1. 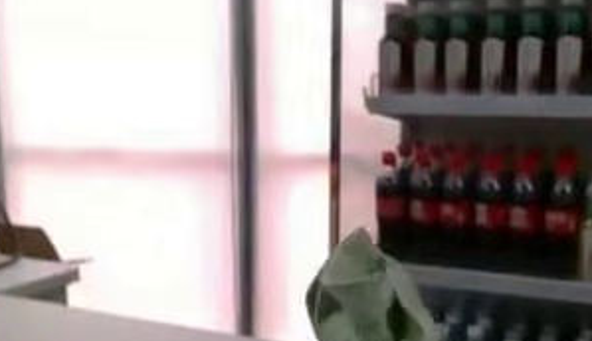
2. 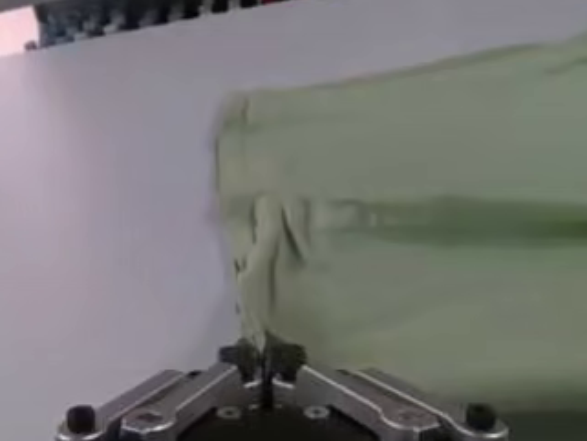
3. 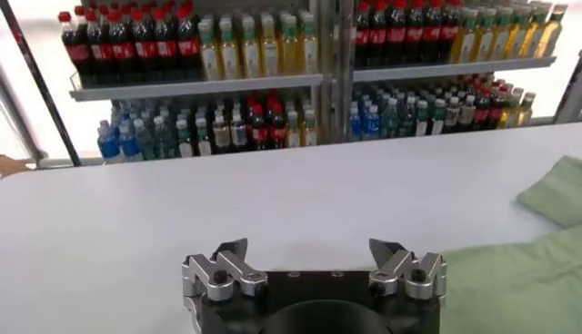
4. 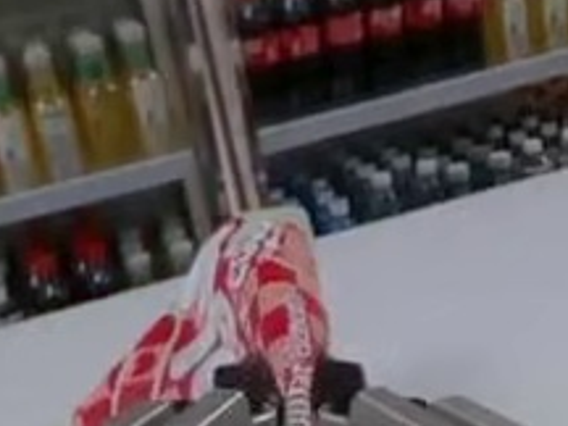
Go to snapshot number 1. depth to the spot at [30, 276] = 1.10 m
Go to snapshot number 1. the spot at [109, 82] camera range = 2.50 m
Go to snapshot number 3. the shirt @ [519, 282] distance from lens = 0.25 m
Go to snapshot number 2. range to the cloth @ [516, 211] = 0.30 m
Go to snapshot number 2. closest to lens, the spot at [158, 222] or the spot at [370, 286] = the spot at [370, 286]
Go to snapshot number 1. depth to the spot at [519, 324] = 1.40 m
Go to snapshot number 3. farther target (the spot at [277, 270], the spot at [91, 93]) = the spot at [91, 93]
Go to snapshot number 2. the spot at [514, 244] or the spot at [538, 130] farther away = the spot at [538, 130]
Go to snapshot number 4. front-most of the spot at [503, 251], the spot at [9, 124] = the spot at [503, 251]
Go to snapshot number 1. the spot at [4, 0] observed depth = 2.69 m
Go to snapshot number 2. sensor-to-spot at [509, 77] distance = 0.43 m
